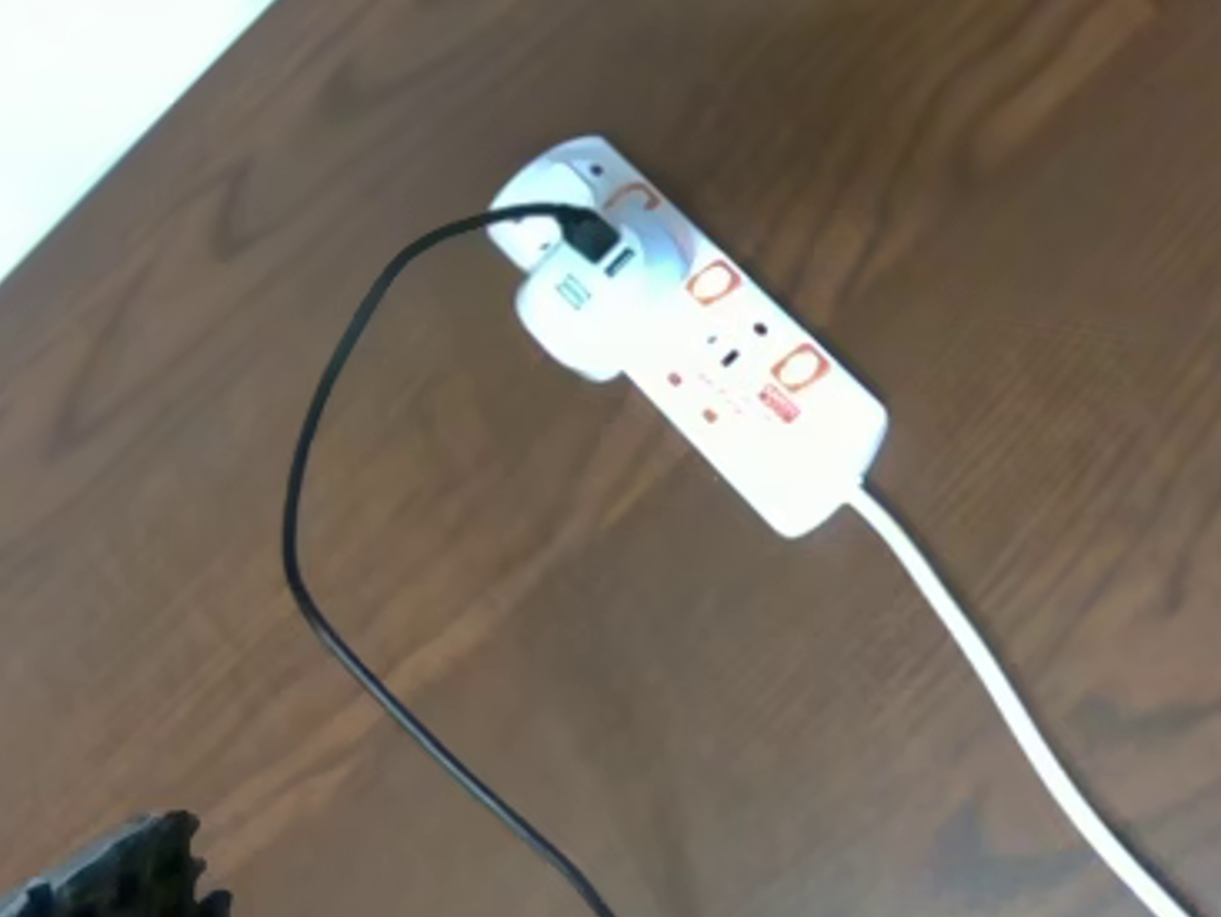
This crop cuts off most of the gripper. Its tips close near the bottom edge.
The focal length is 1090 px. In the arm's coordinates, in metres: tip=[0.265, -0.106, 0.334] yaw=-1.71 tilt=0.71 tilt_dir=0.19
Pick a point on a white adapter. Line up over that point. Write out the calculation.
White adapter: at (652, 311)
Going straight down, the gripper lands at: (932, 777)
Offset right in the image ≈ -0.102 m
Offset up in the image ≈ 0.183 m
Image right, in the arm's axes = (cos(yaw), sin(yaw)) = (cos(-1.71), sin(-1.71)) = (-0.139, -0.990)
Image up, in the arm's axes = (-sin(yaw), cos(yaw)) = (0.990, -0.139)
Move = offset right * image right + offset up * image up = -0.102 * (-0.139, -0.990) + 0.183 * (0.990, -0.139) = (0.195, 0.076) m
Target = tip + move = (0.265, -0.106) + (0.195, 0.076) = (0.460, -0.030) m
Length of the move = sqrt(0.195^2 + 0.076^2) = 0.209 m
Lined up before the move (within 0.02 m)? 0.209 >= 0.02, so no
